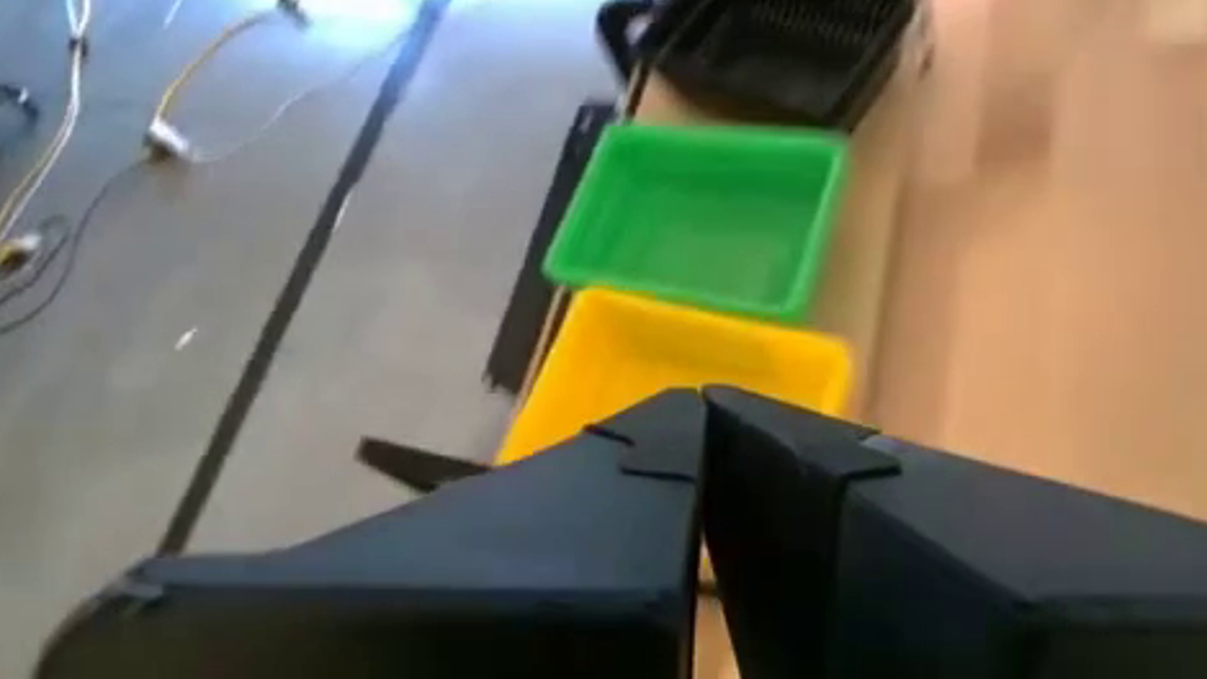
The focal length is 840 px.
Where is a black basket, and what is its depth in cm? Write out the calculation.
Pixel: (773, 39)
Edge pixels: (658, 18), (893, 62)
Size in pixels = sqrt((893 - 658)^2 + (62 - 18)^2) = 239 px
Real size: about 16.9 cm
Depth = focal length * real size / size in pixels = 840 * 16.9 / 239 = 59.4 cm
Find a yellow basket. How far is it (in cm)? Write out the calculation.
Pixel: (642, 345)
Edge pixels: (540, 376), (828, 335)
Size in pixels = sqrt((828 - 540)^2 + (376 - 335)^2) = 291 px
Real size: about 16.3 cm
Depth = focal length * real size / size in pixels = 840 * 16.3 / 291 = 47.1 cm
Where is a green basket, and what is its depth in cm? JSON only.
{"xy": [703, 207], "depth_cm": 55.5}
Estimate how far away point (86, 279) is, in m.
2.126
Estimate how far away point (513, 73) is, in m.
2.035
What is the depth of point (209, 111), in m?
2.360
